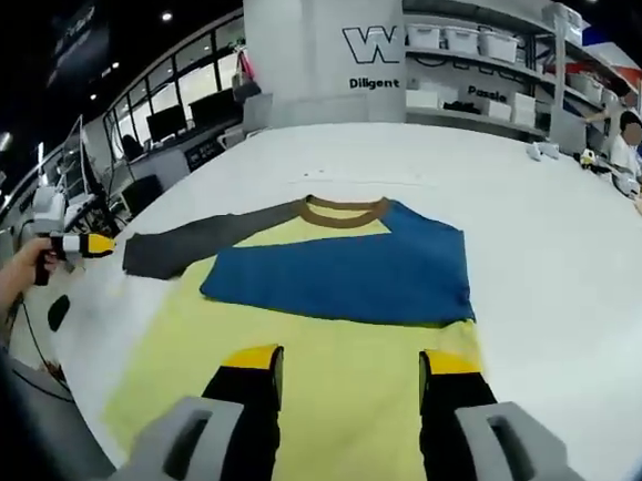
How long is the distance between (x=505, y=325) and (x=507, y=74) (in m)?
2.90

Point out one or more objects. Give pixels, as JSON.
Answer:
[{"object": "desk", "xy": [554, 244]}]

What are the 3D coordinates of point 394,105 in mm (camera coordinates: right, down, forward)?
(756, -1473, 2146)

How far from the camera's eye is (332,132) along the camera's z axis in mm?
804

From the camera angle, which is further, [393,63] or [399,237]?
[393,63]

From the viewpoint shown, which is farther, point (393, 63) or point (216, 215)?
point (393, 63)

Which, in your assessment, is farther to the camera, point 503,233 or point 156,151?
point 156,151

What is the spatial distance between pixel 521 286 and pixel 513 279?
0.51 inches

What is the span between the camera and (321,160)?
55.2 centimetres

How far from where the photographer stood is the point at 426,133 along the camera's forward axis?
2.297 ft

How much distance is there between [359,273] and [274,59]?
2683 mm

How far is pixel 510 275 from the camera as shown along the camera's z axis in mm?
201

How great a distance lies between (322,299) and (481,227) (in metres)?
0.24

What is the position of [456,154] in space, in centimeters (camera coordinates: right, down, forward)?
(35.1, -23.1, 51.3)

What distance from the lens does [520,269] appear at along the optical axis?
203 millimetres

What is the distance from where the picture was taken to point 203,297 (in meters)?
0.25

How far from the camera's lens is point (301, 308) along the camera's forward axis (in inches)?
8.60

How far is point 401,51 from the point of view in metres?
1.32
